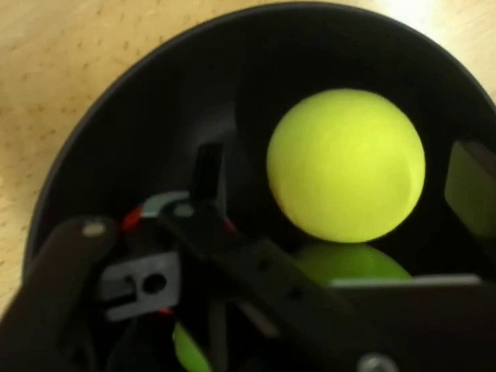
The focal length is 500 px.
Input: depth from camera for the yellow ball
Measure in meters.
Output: I'd say 0.17 m.
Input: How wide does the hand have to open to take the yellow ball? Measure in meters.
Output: That'd be about 0.06 m.
